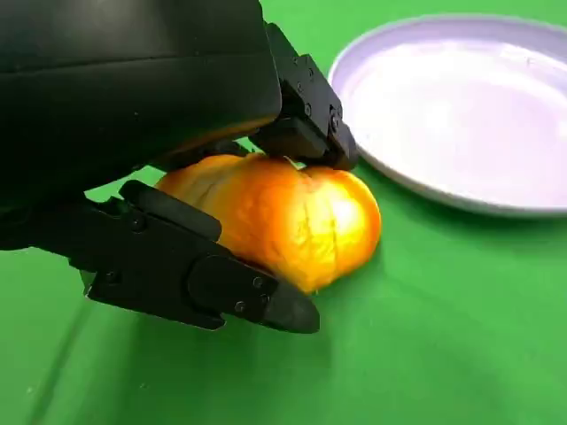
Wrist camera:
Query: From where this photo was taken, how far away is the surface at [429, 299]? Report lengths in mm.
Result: 157 mm
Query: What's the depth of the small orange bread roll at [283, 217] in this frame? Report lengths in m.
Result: 0.121 m
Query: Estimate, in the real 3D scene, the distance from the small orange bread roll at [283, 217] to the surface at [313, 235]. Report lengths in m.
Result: 0.015 m
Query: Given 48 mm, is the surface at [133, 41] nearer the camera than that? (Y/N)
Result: N
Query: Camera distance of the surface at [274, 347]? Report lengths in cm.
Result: 14.9 cm
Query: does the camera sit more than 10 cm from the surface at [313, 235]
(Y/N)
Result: Y
